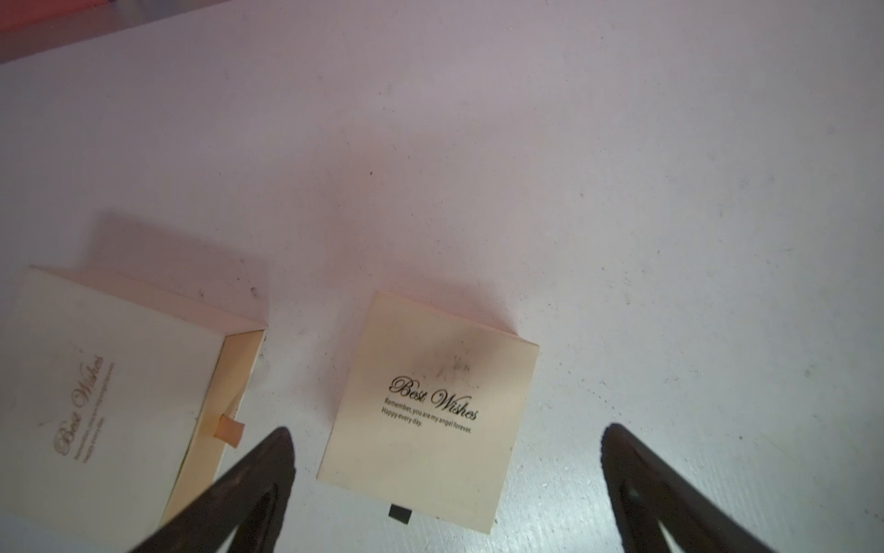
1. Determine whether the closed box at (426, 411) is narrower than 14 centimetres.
Yep.
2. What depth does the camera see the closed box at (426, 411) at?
13.5 centimetres.
